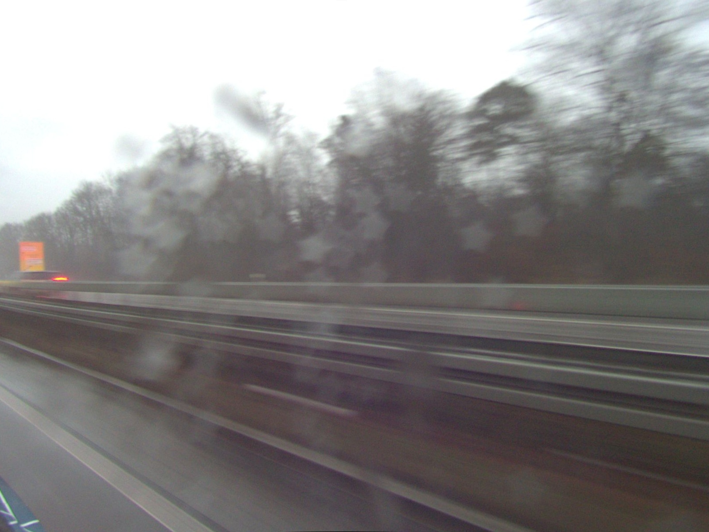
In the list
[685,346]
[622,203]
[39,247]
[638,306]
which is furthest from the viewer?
[39,247]

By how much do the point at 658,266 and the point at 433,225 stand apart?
1398 inches

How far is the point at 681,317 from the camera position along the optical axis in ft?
8.80

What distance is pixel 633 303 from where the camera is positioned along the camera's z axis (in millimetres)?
2846

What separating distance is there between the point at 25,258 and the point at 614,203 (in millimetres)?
74213

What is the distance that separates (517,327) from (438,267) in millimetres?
772

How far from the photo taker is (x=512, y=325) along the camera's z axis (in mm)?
3492

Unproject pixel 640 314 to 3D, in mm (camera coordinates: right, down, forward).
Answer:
(1821, 301, 2858)

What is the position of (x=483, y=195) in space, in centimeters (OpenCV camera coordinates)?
(1023, -547, 3542)

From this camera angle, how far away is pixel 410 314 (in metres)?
3.88

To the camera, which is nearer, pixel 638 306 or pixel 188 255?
pixel 638 306

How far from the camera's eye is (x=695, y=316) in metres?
2.63

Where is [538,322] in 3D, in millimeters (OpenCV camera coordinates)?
(1376, 410, 3340)

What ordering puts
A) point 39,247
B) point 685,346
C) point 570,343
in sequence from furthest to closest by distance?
1. point 39,247
2. point 570,343
3. point 685,346

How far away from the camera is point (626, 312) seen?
2864mm

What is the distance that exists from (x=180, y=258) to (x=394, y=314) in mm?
60979

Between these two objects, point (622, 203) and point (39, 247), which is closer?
point (622, 203)

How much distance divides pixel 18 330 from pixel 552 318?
11785 mm

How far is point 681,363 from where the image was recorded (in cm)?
307

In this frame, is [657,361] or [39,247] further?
[39,247]

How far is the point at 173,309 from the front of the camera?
696 cm

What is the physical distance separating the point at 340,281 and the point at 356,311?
526 millimetres

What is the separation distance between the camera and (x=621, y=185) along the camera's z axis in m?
28.9
